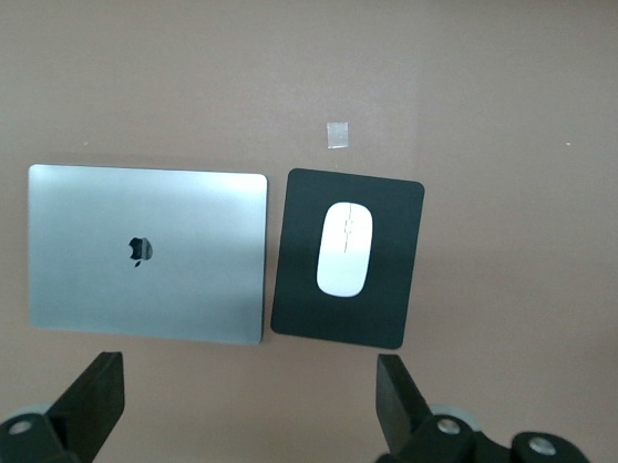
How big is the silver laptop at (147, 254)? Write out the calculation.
Actual size ≈ 30.1 cm
Opposite edges: (29, 249), (264, 259)
Apparent size = √((264 − 29)² + (259 − 249)²) = 235 px
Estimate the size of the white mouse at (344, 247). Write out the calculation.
Actual size ≈ 11.5 cm
Opposite edges: (338, 296), (351, 203)
Apparent size = √((351 − 338)² + (296 − 203)²) = 94 px
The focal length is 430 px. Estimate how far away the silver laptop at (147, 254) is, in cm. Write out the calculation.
Depth = focal length × actual size ÷ apparent size = 430 × 30.1 ÷ 235 = 55.1 cm
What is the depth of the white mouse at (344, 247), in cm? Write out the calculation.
Depth = focal length × actual size ÷ apparent size = 430 × 11.5 ÷ 94 = 52.6 cm
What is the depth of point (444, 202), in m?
0.51
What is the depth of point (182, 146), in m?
0.53
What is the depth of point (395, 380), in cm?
12.7
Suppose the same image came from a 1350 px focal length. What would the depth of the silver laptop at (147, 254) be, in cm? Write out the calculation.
Depth = focal length × actual size ÷ apparent size = 1350 × 30.1 ÷ 235 = 172.9 cm
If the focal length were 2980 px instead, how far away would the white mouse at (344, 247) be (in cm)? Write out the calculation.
Depth = focal length × actual size ÷ apparent size = 2980 × 11.5 ÷ 94 = 364.6 cm
